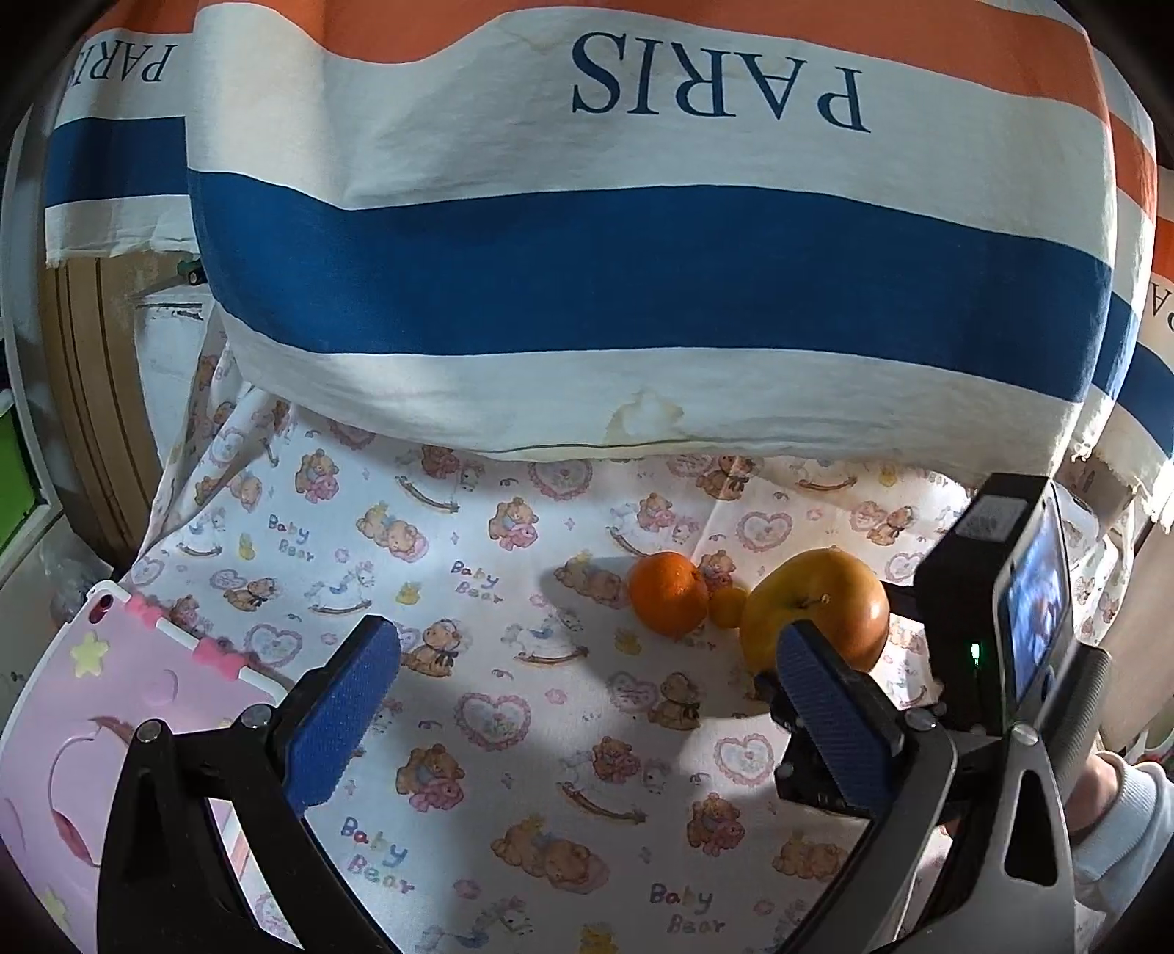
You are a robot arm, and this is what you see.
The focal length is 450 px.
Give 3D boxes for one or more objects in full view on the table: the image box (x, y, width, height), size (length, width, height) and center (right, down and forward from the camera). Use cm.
1. orange fruit: [627, 552, 82, 88], [4.4, 3.6, 4.3], [4.6, 7.3, 25.3] cm

